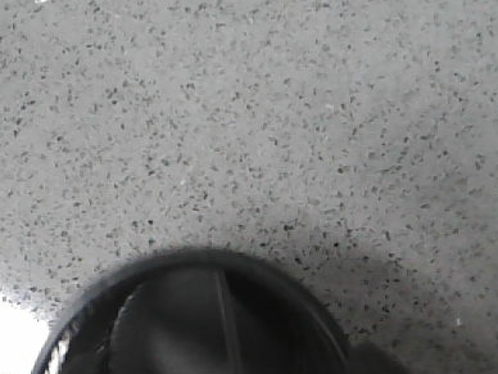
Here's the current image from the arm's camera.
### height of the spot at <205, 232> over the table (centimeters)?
about 0.0 cm

